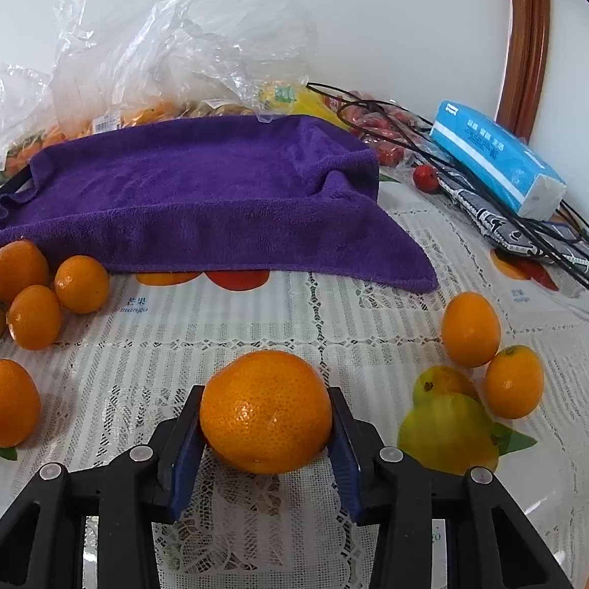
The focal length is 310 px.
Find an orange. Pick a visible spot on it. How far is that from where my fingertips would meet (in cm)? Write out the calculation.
Where the fingertips would meet: pixel (269, 401), depth ≈ 12.9 cm
Orange: pixel (264, 415), depth ≈ 8.8 cm
Ahead = object depth - fingertip depth = 8.8 - 12.9 = -4.1 cm
Right of the fingertips ≈ -0.2 cm
Down from the fingertips ≈ -0.8 cm
Distance = √(ahead² + right² + down²) = √((-4.1)² + (-0.2)² + (-0.8)²) = 4.2 cm
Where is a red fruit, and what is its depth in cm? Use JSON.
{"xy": [425, 178], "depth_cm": 24.9}
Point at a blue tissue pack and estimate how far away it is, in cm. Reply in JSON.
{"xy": [489, 150], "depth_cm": 22.1}
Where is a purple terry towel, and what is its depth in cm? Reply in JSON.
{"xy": [236, 191], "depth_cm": 23.1}
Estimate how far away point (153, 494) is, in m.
0.065
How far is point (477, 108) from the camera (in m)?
0.377
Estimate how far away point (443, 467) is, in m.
0.102
